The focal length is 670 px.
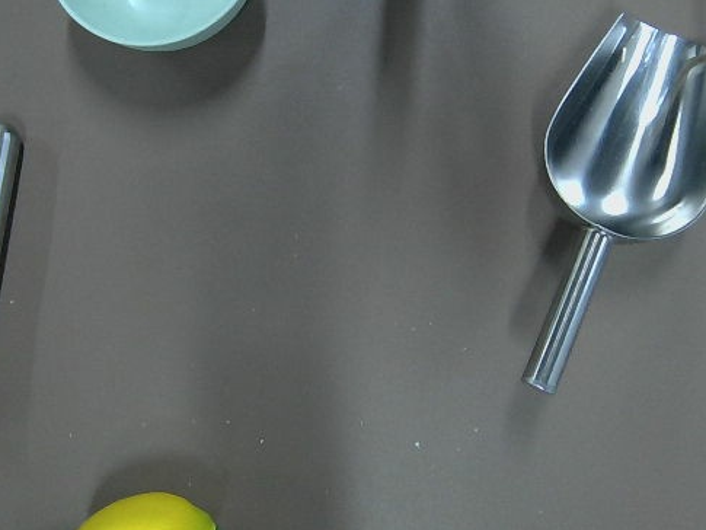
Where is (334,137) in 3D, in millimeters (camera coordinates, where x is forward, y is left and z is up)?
(436, 12, 83)

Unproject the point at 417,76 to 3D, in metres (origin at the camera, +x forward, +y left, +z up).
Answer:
(0.436, -0.042, 0.123)

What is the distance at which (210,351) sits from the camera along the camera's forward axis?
0.434m

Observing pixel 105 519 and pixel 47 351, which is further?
pixel 47 351

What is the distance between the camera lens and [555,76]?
1.421 ft

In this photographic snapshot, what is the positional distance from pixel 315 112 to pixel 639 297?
0.769 feet

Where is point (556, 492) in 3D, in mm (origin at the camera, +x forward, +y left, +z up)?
(426, -124, -138)

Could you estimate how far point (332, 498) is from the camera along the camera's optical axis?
1.409 ft

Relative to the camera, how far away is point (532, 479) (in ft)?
1.400

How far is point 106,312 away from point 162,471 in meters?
0.108

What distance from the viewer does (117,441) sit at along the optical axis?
1.424 ft

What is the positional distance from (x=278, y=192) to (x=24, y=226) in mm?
174

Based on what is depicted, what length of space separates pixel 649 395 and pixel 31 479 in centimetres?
39.5

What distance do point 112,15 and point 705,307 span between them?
41.5cm

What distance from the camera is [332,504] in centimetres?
42.9

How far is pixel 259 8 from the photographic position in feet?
1.444

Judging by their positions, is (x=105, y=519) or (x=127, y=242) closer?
(x=105, y=519)

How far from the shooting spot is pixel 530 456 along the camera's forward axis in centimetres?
42.7

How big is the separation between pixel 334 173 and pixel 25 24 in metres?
0.239

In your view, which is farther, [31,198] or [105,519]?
[31,198]

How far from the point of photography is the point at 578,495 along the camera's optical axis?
426 mm
